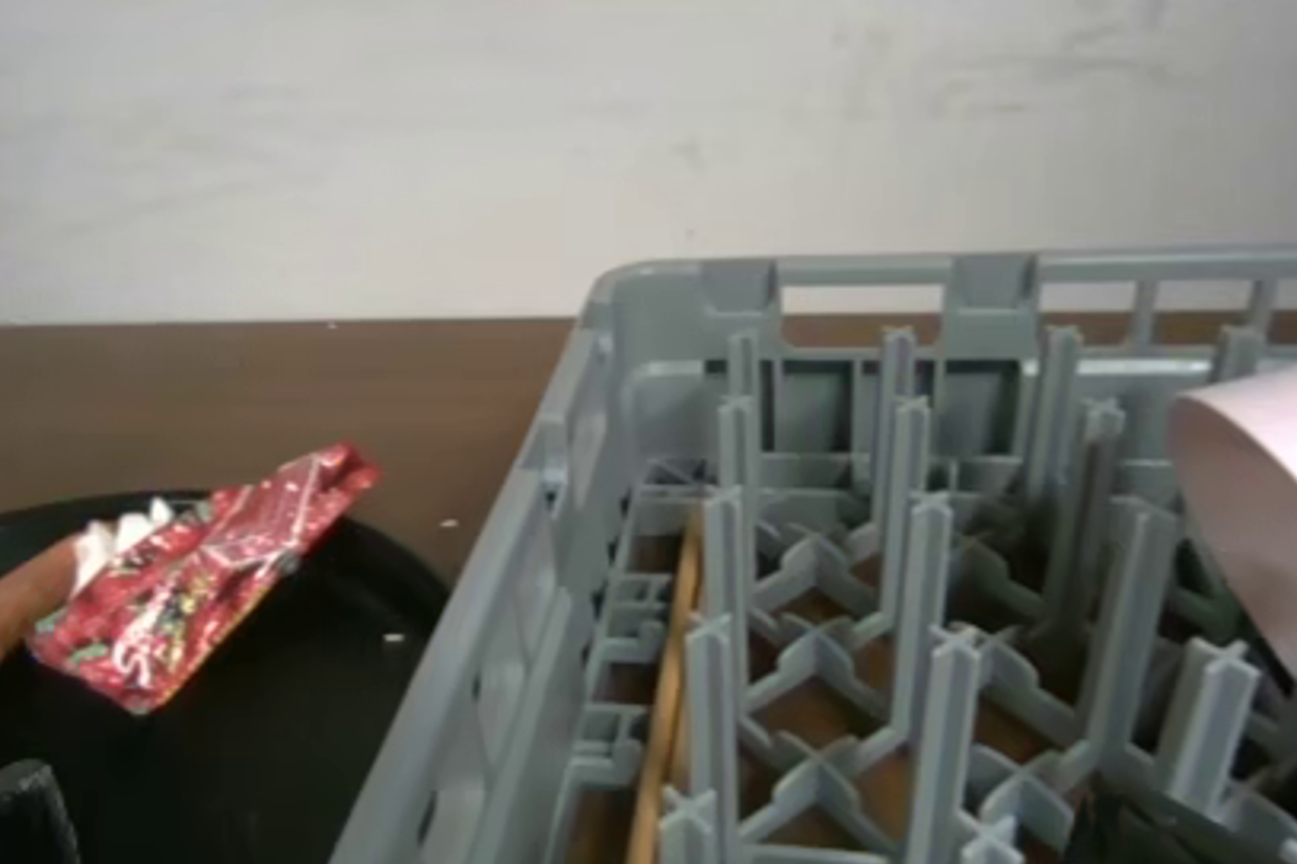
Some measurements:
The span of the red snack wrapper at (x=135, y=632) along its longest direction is 12.0 centimetres.
